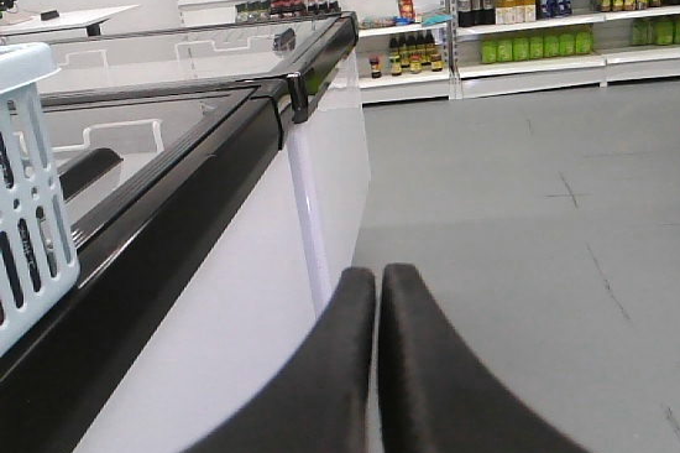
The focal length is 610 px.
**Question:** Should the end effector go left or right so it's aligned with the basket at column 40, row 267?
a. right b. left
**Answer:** b.

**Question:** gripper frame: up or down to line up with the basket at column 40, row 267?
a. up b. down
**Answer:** b.

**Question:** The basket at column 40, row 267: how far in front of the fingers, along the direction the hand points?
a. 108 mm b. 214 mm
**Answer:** b.

